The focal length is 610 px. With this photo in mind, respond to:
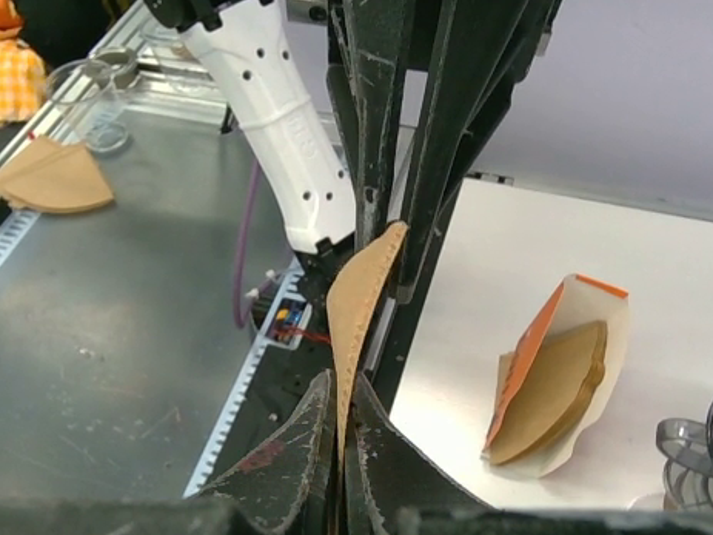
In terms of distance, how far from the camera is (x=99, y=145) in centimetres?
82.8

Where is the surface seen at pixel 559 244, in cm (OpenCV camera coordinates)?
(23.1, -2.6, 68.8)

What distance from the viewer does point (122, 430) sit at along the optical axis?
0.58 metres

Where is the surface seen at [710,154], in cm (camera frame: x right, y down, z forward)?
(41.5, -13.1, 70.9)

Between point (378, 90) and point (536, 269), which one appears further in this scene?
point (536, 269)

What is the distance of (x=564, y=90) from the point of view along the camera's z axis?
0.71 m

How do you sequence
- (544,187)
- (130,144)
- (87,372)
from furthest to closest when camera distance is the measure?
1. (130,144)
2. (544,187)
3. (87,372)

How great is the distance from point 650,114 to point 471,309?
1.015 ft

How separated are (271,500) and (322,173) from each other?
0.43 meters

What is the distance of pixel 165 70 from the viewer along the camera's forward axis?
92.1 centimetres

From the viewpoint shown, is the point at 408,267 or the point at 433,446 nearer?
the point at 408,267

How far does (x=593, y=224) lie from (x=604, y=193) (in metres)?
0.10

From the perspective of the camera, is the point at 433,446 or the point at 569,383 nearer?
the point at 569,383

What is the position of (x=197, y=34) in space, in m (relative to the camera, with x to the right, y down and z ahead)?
(-0.113, -0.164, 0.437)

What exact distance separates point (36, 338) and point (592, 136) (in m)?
0.68

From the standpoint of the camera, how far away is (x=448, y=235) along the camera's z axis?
0.71 m

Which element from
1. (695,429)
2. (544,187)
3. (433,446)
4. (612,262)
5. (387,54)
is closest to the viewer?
(387,54)

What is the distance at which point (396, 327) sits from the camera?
636 millimetres

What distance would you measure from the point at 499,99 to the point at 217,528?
0.558 feet

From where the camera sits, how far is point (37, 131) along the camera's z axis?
856 mm

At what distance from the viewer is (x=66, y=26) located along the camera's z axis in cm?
129.8

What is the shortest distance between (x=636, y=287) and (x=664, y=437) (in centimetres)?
32.4

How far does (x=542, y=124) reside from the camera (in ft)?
2.46
